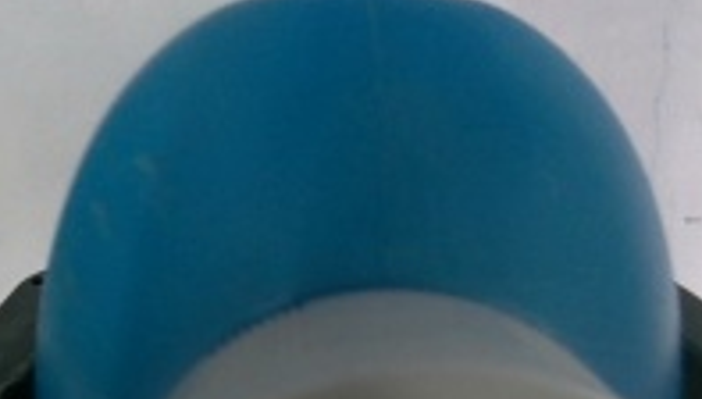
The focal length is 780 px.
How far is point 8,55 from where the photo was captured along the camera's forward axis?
206 mm

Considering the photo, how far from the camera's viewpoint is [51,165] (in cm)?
21.1

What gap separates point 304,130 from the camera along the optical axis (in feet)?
0.279

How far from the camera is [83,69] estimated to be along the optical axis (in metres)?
0.208

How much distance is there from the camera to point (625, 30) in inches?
8.70

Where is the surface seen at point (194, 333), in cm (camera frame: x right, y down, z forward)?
(-1.7, 1.4, 8.1)

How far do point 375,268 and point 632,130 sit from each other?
16.3 cm

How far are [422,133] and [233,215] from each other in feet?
0.074

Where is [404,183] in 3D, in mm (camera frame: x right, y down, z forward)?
(5, -2, 85)

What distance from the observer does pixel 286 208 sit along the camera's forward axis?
83mm

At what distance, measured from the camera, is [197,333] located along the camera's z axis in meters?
0.081

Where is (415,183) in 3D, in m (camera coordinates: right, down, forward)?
(0.007, -0.002, 0.085)

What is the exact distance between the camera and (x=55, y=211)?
21.2cm

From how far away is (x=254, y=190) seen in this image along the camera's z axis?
83 millimetres
